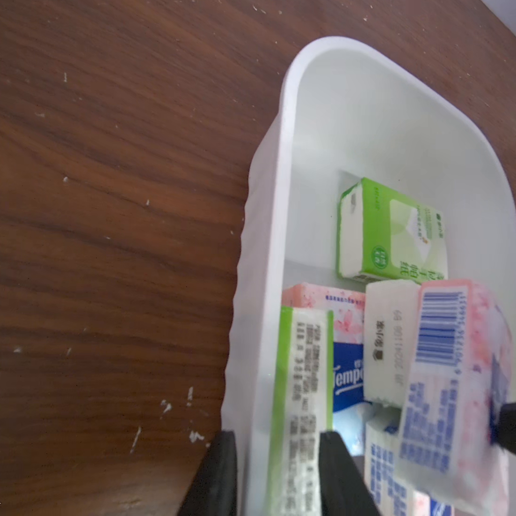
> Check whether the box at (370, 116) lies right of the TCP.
Yes.
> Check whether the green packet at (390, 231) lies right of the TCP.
Yes.
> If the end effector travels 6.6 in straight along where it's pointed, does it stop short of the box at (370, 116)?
No.
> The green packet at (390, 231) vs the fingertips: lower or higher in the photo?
Higher.
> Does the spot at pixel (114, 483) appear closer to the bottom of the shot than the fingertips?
Yes.
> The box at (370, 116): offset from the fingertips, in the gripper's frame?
Right by 4.8 cm, then up by 7.5 cm, then forward by 13.0 cm.
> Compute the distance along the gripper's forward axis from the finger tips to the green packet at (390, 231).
About 10.8 cm.
